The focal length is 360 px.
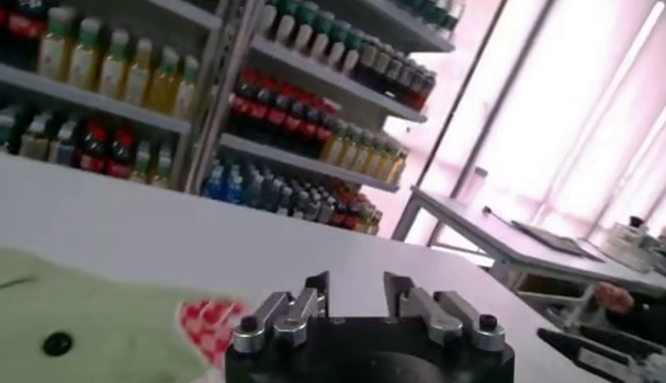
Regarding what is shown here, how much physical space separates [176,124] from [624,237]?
8.745 ft

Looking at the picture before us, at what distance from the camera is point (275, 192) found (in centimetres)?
145.9

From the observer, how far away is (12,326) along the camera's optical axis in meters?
0.233

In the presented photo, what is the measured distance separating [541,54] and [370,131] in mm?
1791

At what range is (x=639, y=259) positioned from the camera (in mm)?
2178

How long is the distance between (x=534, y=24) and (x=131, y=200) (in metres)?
2.881

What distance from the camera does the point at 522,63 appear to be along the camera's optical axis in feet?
8.405

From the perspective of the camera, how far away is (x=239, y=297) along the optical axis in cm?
36.1

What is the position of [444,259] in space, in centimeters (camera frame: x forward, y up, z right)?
(76.2, -14.4, 23.7)

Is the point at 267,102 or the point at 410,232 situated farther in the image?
the point at 410,232

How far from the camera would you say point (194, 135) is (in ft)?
3.931

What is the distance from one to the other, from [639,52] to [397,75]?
107.44 inches

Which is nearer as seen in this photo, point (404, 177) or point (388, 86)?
point (388, 86)

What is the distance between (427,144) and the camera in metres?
2.519

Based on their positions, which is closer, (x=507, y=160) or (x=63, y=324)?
(x=63, y=324)

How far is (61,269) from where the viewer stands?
0.972 feet

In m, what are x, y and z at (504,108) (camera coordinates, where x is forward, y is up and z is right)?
(2.687, 0.620, 1.275)
